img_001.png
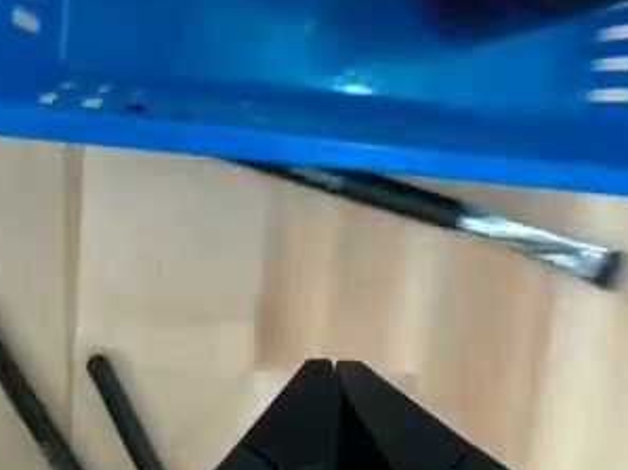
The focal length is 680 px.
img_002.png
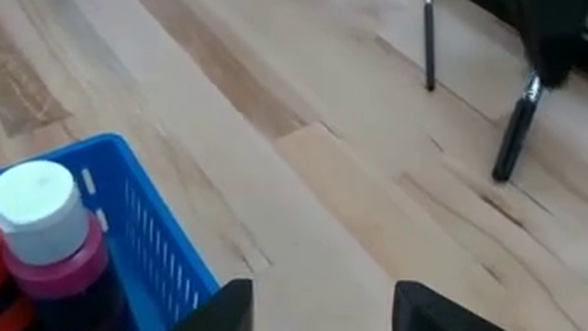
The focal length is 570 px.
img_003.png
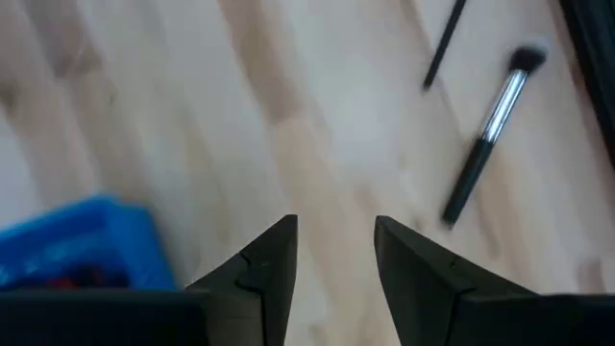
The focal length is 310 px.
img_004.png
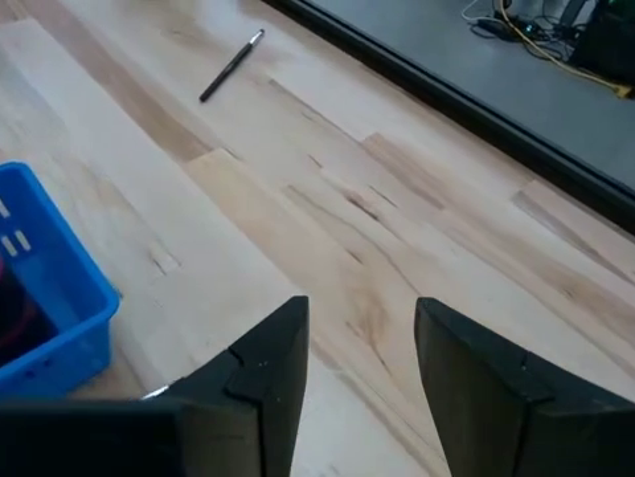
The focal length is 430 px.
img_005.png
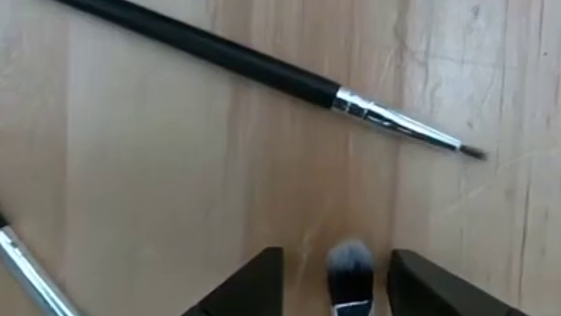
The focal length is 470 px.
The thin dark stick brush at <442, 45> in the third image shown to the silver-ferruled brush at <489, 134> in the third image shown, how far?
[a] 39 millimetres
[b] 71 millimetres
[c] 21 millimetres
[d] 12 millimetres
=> [b] 71 millimetres
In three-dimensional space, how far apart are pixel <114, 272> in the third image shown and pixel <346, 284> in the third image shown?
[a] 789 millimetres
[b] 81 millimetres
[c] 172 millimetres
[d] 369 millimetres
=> [c] 172 millimetres
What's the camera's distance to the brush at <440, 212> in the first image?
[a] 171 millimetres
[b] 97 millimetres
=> [a] 171 millimetres
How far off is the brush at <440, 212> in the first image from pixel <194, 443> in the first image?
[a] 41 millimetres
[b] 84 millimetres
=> [b] 84 millimetres
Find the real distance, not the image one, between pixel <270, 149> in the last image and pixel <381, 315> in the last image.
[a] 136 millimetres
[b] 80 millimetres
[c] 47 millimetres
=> [c] 47 millimetres
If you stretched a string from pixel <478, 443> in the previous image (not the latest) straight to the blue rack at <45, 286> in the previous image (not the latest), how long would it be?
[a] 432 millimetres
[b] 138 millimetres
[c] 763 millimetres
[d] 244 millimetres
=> [d] 244 millimetres
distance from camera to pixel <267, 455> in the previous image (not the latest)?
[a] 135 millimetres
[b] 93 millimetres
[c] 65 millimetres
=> [c] 65 millimetres
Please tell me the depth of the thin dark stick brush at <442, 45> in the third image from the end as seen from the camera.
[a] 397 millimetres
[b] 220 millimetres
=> [b] 220 millimetres
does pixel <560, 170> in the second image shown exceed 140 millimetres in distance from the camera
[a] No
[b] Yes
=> [b] Yes
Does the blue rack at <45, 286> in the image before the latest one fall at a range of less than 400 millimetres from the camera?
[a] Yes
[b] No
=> [a] Yes
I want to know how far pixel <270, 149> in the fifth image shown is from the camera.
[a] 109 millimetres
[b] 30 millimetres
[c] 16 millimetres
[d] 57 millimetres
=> [a] 109 millimetres
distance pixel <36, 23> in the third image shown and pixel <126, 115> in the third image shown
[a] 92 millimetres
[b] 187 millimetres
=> [a] 92 millimetres
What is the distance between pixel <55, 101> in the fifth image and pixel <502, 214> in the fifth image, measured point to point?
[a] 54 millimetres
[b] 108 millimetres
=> [b] 108 millimetres
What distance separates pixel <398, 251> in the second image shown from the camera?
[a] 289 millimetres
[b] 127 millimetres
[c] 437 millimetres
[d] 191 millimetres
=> [a] 289 millimetres
